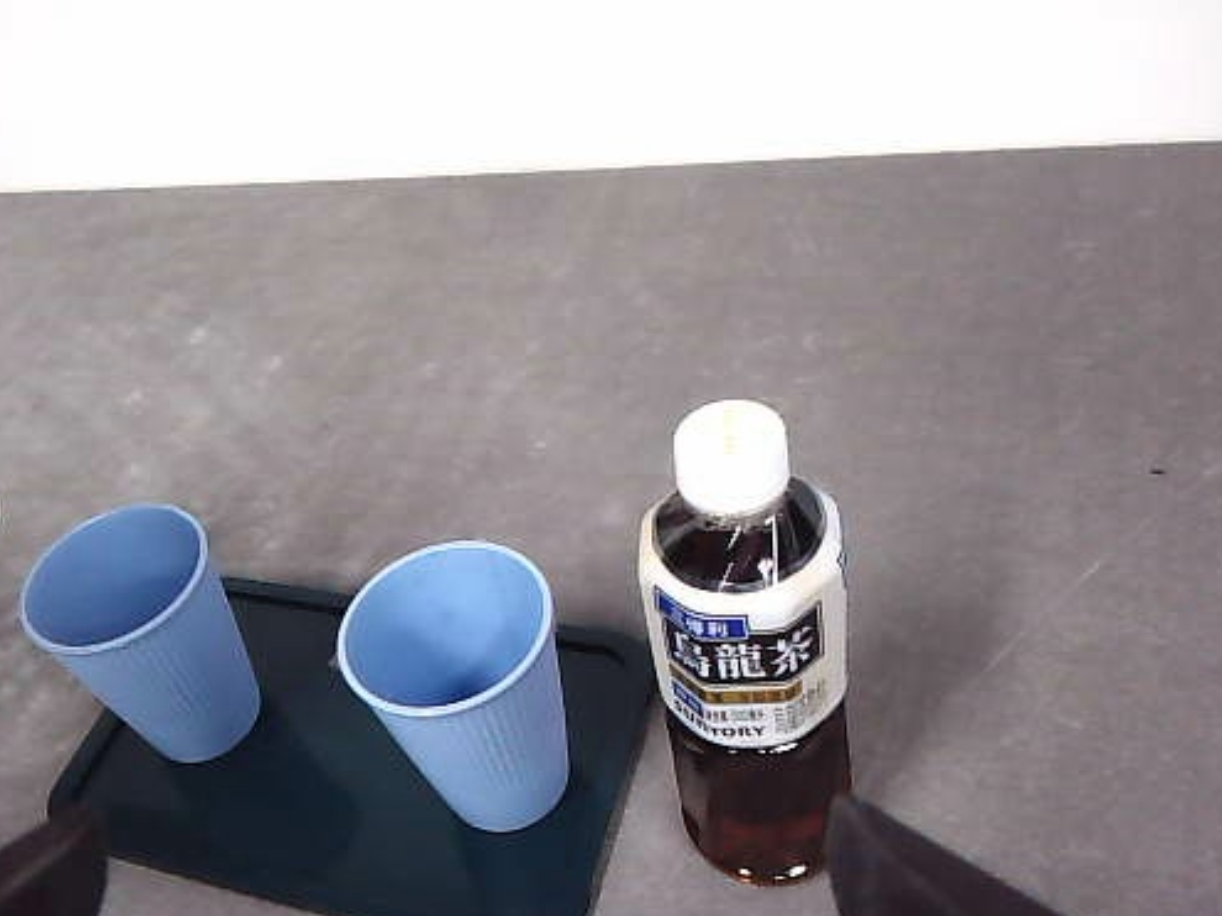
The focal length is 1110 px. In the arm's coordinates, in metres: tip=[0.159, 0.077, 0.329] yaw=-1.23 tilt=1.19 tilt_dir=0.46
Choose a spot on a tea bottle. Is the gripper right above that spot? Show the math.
Tea bottle: pixel (746, 660)
Where the gripper would land: below the image
Error right in the image ≈ 0.039 m
Error up in the image ≈ 0.153 m
Image right, in the arm's axes = (cos(yaw), sin(yaw)) = (cos(-1.23), sin(-1.23)) = (0.334, -0.942)
Image up, in the arm's axes = (-sin(yaw), cos(yaw)) = (0.942, 0.334)
Move = error right · image right + error up · image up = 0.039 · (0.334, -0.942) + 0.153 · (0.942, 0.334) = (0.157, 0.014) m
Goal = tip + move = (0.159, 0.077) + (0.157, 0.014) = (0.316, 0.091) m
Distance to move = √(0.157² + 0.014²) = 0.158 m
Lined up (within 0.02 m)? 0.158 ≥ 0.02, so no
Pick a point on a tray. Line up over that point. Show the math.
Tray: pixel (376, 848)
Where the gripper would land: below the image
Error right in the image ≈ -0.125 m
Error up in the image ≈ 0.194 m
Image right, in the arm's axes = (cos(yaw), sin(yaw)) = (cos(-1.23), sin(-1.23)) = (0.334, -0.942)
Image up, in the arm's axes = (-sin(yaw), cos(yaw)) = (0.942, 0.334)
Move = error right · image right + error up · image up = -0.125 · (0.334, -0.942) + 0.194 · (0.942, 0.334) = (0.141, 0.183) m
Goal = tip + move = (0.159, 0.077) + (0.141, 0.183) = (0.300, 0.260) m
Distance to move = √(0.141² + 0.183²) = 0.231 m
Lined up before the move (within 0.02 m)? 0.231 ≥ 0.02, so no
